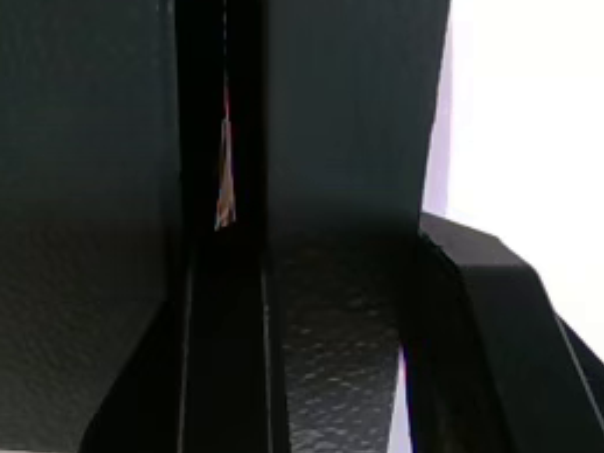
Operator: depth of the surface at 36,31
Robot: 0.07 metres
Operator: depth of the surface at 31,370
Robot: 0.10 metres
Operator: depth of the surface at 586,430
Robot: 0.07 metres
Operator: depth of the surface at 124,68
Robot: 0.08 metres
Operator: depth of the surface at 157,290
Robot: 0.09 metres
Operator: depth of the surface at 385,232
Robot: 0.09 metres
